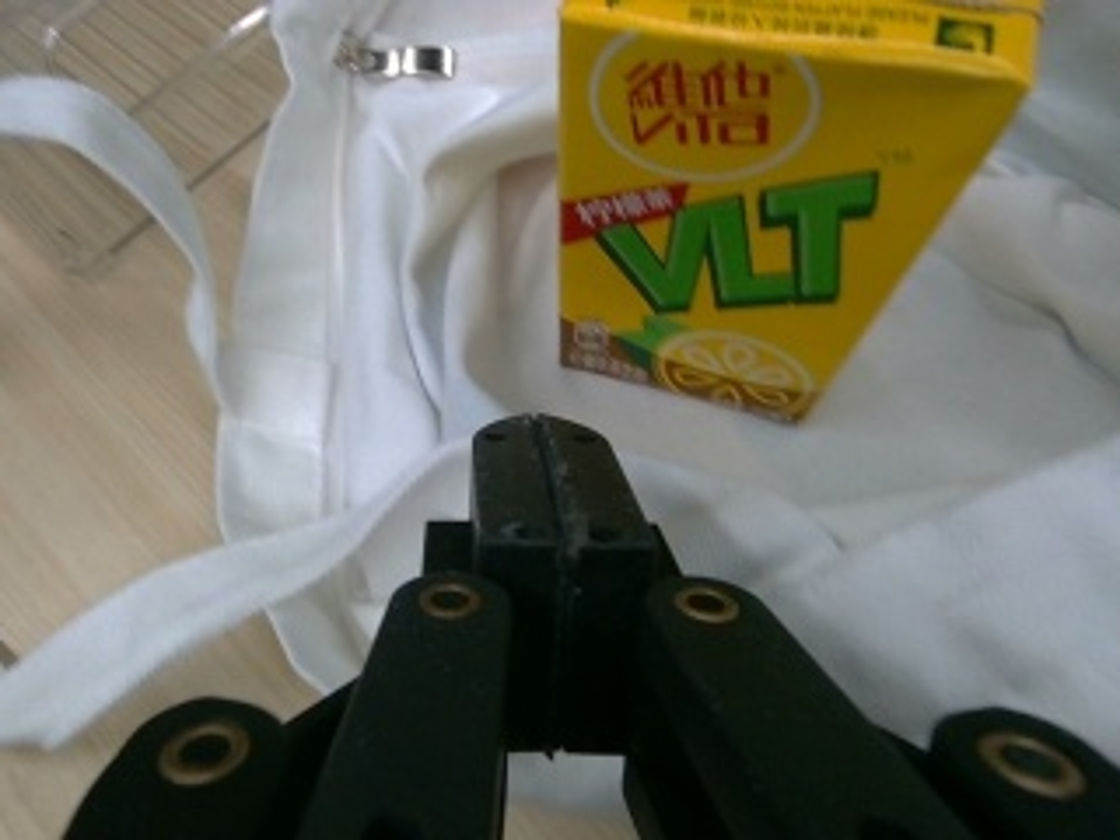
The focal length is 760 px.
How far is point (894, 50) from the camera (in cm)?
9.8
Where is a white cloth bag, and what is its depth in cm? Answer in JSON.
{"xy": [957, 526], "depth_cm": 9.7}
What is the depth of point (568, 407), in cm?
19.7
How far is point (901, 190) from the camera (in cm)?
11.6
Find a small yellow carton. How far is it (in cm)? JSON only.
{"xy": [785, 124], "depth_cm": 11.3}
